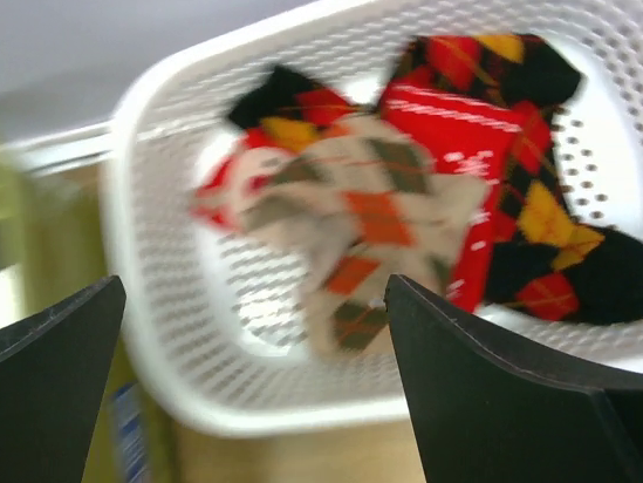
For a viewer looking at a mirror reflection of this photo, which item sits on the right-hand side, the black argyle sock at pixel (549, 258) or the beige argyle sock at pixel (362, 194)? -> the beige argyle sock
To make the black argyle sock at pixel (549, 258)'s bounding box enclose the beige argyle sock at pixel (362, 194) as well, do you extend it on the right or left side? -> left
